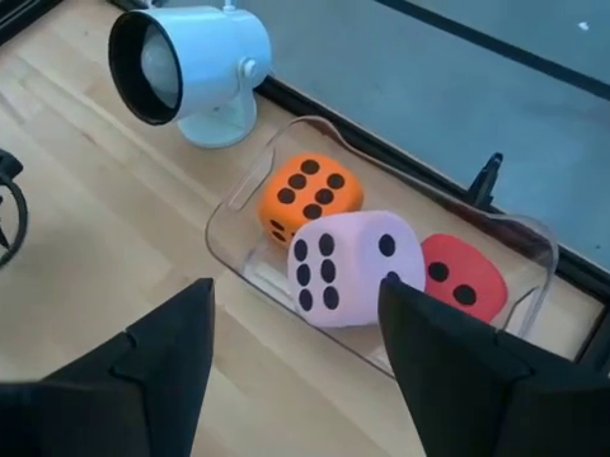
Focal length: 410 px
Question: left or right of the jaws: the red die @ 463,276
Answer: right

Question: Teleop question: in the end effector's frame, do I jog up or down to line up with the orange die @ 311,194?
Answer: down

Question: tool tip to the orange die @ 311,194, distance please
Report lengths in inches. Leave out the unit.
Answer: 11.2

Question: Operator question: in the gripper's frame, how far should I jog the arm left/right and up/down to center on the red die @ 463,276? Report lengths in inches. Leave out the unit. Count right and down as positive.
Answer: (6.2, 4.0)

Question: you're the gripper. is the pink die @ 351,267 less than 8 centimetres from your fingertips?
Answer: No

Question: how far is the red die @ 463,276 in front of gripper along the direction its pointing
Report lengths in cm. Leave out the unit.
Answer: 21.4

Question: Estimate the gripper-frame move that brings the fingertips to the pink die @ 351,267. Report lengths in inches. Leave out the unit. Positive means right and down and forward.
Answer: (2.0, 2.8, 6.5)

